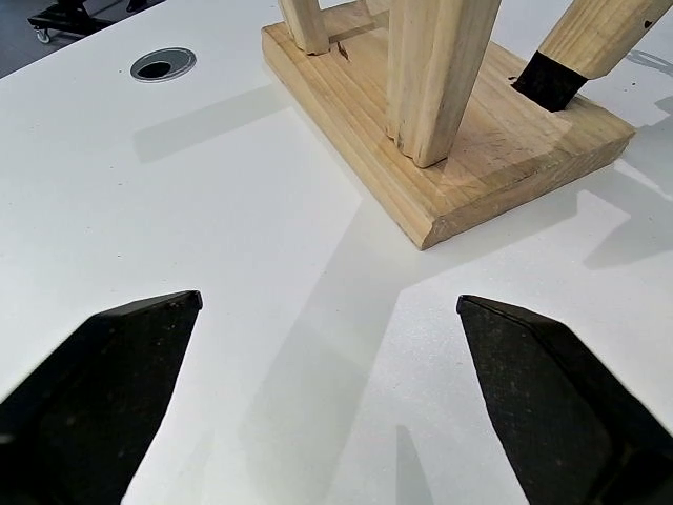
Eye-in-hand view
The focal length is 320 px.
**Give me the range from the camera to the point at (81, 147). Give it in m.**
roughly 0.237 metres

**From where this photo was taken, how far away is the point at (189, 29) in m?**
roughly 0.327 metres

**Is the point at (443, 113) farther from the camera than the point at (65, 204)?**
no

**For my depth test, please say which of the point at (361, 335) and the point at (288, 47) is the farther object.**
the point at (288, 47)

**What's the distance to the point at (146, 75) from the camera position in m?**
roughly 0.285 metres

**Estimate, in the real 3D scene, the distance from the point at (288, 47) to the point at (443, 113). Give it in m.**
roughly 0.167 metres

